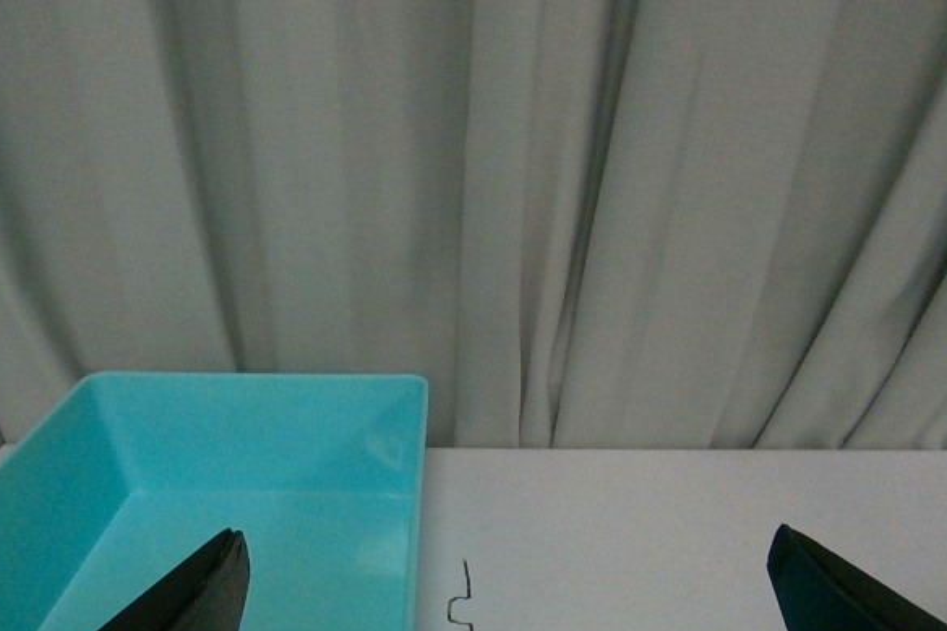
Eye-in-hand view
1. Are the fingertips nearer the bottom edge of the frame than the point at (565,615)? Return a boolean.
False.
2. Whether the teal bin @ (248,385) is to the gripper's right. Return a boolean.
False
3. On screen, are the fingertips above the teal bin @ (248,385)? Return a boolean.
False.
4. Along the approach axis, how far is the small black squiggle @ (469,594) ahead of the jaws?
Around 8.9 inches forward.
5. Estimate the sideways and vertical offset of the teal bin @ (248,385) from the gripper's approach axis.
Go 5.6 inches left and 5.9 inches down.
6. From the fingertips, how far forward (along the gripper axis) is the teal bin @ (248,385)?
Something like 12.6 inches.
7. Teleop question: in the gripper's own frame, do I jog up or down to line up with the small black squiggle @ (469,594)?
It's down.
